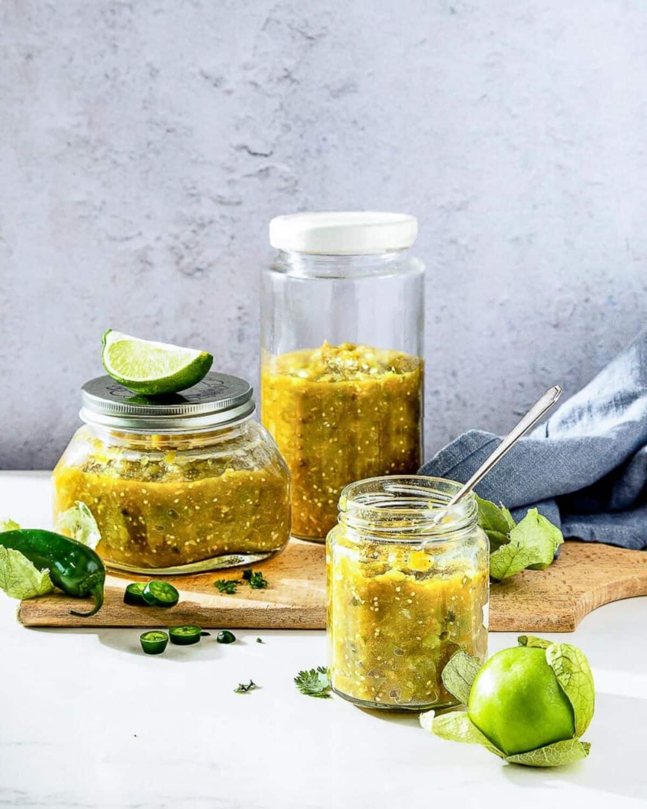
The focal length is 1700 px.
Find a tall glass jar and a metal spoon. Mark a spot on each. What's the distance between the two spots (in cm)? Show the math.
Tall glass jar: at (341, 356), depth ≈ 81.0 cm
Metal spoon: at (509, 441), depth ≈ 66.2 cm
Offset in the image plane ≈ 7.4 cm
Depth offset = 81.0 − 66.2 = 14.8 cm
Total distance = √(offset in the image plane² + depth offset²) = √(7.4² + 14.8²) = 16.5 cm
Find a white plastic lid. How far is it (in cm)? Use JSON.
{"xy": [344, 232], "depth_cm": 78.1}
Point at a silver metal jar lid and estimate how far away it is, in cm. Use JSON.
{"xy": [168, 407], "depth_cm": 75.8}
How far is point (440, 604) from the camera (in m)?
0.650
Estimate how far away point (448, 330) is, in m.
0.931
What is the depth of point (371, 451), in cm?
81.0
